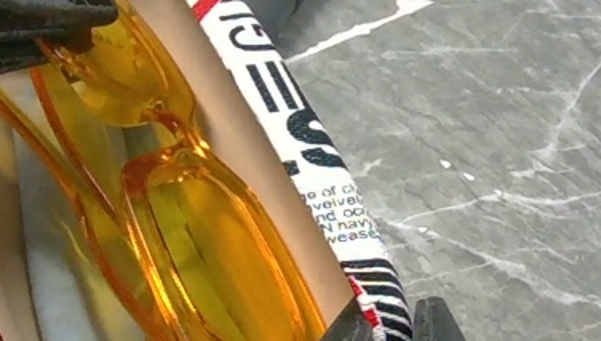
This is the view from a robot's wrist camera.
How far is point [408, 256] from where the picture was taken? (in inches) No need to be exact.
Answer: 9 inches
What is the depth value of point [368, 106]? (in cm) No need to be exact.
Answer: 28 centimetres
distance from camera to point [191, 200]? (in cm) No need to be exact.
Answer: 18 centimetres
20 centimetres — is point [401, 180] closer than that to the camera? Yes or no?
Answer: No
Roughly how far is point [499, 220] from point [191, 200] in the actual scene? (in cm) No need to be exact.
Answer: 13 centimetres
